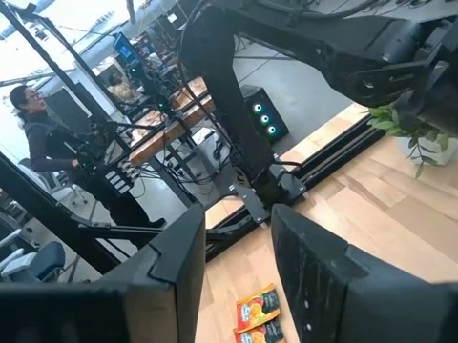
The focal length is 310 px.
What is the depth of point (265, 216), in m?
0.643
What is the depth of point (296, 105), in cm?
319.3
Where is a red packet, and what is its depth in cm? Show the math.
Pixel: (259, 306)
Edges: (237, 318), (277, 298)
Size in the image = sqrt((277 - 237)**2 + (318 - 298)**2) = 45 px
Physical size ~ 7.4 cm
Depth = focal length * physical size / size in the image = 310 * 7.4 / 45 = 51.0 cm
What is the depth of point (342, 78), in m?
0.292
